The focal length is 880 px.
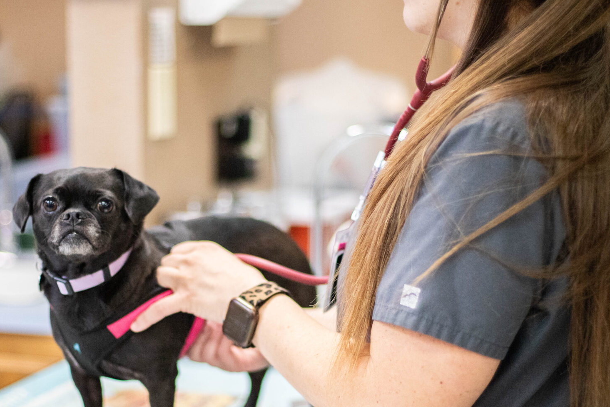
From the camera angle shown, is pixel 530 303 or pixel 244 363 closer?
pixel 530 303

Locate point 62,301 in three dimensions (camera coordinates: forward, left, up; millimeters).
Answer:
(1159, 325, -131)

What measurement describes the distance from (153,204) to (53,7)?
224 cm

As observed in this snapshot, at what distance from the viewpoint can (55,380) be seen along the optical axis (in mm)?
1668

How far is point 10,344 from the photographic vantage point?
205 cm

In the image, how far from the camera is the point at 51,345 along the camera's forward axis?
6.65 feet

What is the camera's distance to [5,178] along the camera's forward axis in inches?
101

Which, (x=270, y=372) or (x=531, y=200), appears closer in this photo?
(x=531, y=200)

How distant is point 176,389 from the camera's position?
159 centimetres

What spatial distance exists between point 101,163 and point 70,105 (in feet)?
0.56

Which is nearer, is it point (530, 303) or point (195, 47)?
point (530, 303)

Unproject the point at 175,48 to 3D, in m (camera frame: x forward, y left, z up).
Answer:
(2.33, 0.34, 0.41)

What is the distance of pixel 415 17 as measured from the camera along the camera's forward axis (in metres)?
1.01

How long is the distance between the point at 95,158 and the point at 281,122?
1079 millimetres

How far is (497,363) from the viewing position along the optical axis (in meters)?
0.85

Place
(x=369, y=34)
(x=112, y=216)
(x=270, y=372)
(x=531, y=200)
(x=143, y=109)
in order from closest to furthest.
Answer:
1. (x=531, y=200)
2. (x=112, y=216)
3. (x=270, y=372)
4. (x=143, y=109)
5. (x=369, y=34)

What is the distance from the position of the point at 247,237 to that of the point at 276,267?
103 mm

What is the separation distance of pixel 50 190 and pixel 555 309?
0.64 metres

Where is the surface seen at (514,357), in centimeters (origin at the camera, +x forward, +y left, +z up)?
(90, -22, -16)

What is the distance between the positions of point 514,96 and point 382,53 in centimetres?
262

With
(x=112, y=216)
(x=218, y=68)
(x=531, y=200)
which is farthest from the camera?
(x=218, y=68)

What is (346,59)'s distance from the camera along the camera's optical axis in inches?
138

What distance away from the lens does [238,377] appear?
177 cm
